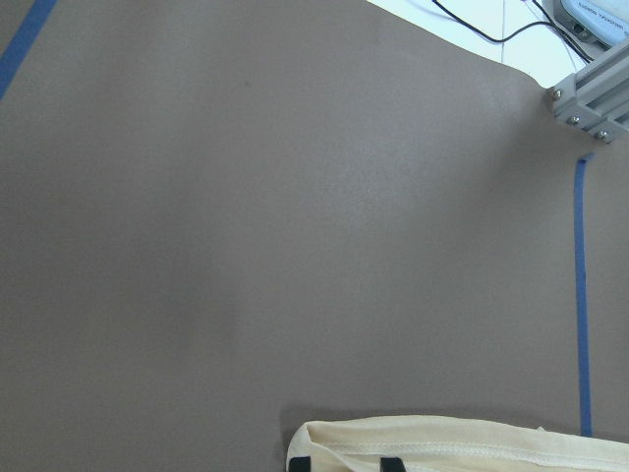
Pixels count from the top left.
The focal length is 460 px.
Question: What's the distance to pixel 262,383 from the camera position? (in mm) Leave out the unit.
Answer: 238

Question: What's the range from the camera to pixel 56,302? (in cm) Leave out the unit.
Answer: 22

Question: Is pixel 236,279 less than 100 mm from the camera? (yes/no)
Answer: No.

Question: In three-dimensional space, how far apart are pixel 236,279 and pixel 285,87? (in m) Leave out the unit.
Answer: 0.13

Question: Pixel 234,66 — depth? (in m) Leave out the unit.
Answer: 0.29

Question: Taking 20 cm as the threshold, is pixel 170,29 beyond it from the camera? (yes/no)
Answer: Yes.

